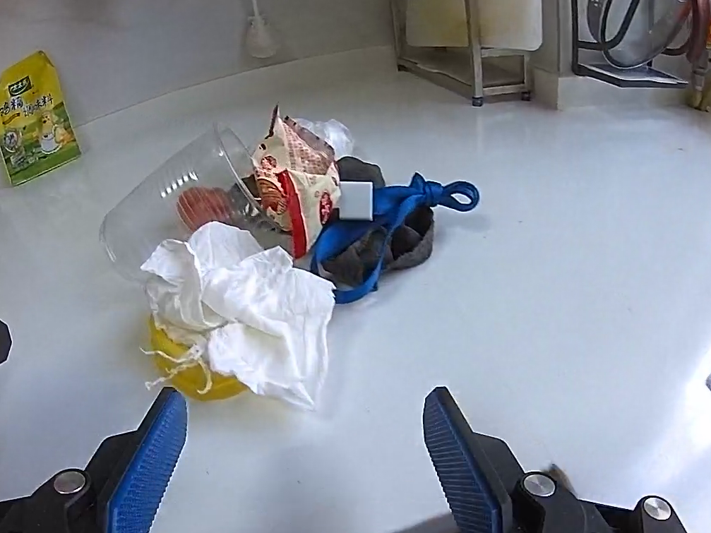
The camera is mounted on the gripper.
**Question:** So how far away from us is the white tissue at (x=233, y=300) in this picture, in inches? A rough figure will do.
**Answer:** 7in

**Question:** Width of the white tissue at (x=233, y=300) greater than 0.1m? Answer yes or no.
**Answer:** No

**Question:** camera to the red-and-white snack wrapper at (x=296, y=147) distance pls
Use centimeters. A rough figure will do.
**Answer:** 25cm

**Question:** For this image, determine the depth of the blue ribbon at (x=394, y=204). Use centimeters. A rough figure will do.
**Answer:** 23cm

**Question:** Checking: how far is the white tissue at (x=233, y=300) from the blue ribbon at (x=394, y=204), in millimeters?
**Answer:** 102mm

